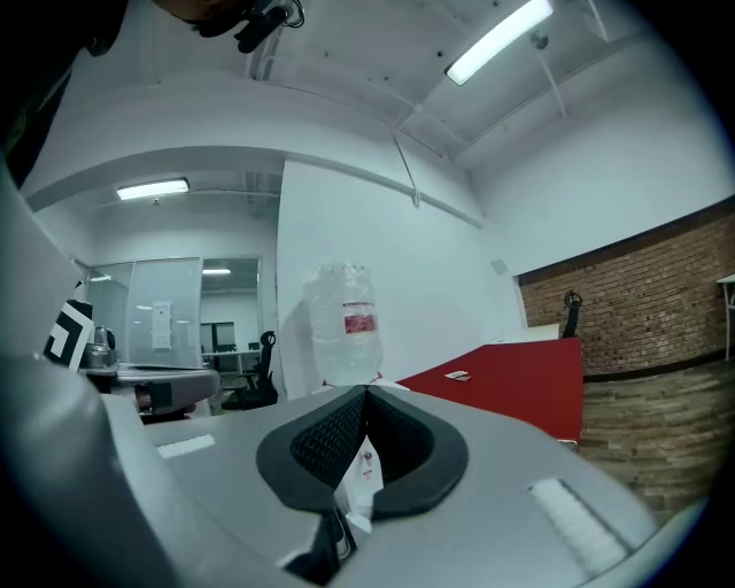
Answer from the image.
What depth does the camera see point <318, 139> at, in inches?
36.2 inches.

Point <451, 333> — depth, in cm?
115.2 centimetres.

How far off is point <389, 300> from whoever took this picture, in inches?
37.5 inches.

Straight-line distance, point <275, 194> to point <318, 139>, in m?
1.263 metres.

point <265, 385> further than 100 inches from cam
No.

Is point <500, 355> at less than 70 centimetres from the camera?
No.

